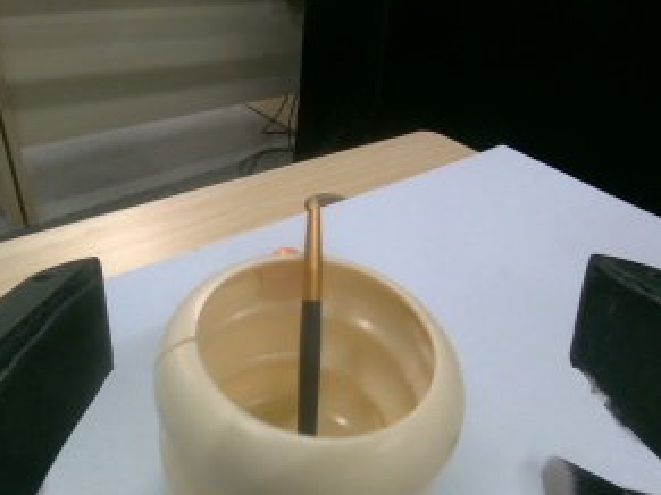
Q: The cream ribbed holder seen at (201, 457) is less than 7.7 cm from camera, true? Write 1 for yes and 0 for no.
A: 0
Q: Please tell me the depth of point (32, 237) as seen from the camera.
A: 35.3 cm.
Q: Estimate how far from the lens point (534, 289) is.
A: 36.6 cm.
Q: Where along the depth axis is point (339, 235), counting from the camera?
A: 38.2 cm.
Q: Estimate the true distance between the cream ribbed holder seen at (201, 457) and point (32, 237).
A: 29.8 cm.
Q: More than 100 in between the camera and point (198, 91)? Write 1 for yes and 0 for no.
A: 0
